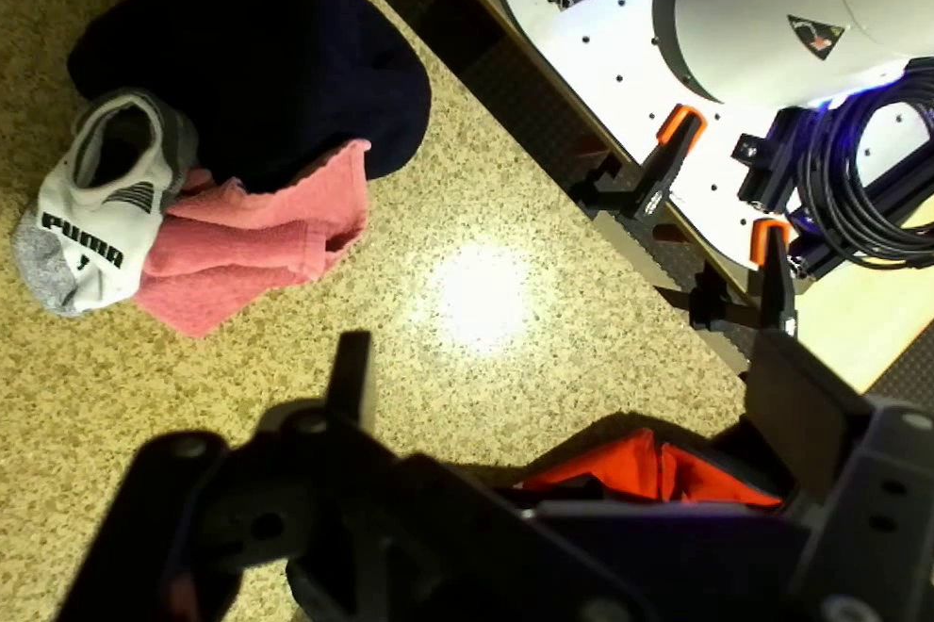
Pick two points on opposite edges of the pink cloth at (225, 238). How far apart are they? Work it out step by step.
Actual span ≈ 16.7 cm
Opposite edges: (141, 281), (364, 170)
Span in pixels = √((364 − 141)² + (281 − 170)²) = 249 px
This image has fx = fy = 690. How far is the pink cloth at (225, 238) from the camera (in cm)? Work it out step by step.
Depth = focal length × actual span ÷ span in pixels = 690 × 16.7 ÷ 249 = 46.3 cm
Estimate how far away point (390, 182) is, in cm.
51.1
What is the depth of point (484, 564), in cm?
7.8
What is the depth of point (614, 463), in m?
0.533
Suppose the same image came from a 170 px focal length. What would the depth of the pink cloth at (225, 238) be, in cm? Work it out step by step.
Depth = focal length × actual span ÷ span in pixels = 170 × 16.7 ÷ 249 = 11.4 cm
